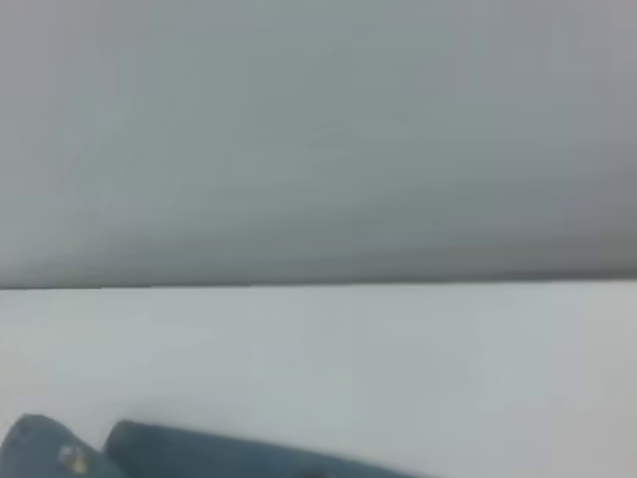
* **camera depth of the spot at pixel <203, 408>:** 477 mm.
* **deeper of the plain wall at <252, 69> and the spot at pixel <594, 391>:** The plain wall at <252, 69>.
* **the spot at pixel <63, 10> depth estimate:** 443 mm.
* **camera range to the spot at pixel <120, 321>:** 588 mm.
